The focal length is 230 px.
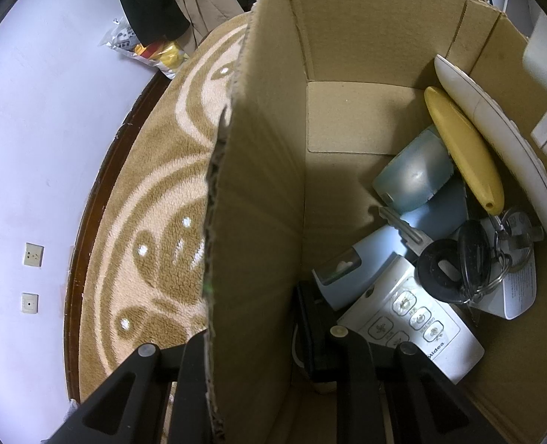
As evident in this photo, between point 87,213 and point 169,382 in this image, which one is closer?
point 169,382

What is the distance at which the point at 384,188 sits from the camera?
4.63 inches

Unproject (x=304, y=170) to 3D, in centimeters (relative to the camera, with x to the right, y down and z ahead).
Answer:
(1.9, -3.3, 14.3)

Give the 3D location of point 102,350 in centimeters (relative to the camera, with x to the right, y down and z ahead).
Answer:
(-18.9, 13.9, 16.9)

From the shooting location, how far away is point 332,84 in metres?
0.159

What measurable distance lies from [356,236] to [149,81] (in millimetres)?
1162

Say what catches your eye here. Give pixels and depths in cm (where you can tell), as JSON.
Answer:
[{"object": "white Midea remote", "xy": [416, 321], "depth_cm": 8.9}, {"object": "long white remote", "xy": [502, 143]}, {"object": "open cardboard box", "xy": [260, 210], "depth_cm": 6.9}]

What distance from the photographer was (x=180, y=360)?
0.067 meters

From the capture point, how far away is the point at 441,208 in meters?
0.108

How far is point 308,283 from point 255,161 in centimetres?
7.7

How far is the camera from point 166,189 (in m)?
0.196

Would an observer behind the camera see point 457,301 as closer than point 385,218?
Yes

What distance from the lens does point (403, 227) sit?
0.106 meters

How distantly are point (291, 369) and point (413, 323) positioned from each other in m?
0.080

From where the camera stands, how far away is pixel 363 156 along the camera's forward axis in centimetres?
14.2

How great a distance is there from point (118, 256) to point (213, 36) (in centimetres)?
35.2

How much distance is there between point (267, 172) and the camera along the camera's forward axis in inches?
2.90

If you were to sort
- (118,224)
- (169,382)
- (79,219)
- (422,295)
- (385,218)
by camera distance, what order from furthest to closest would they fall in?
(79,219) → (118,224) → (385,218) → (422,295) → (169,382)
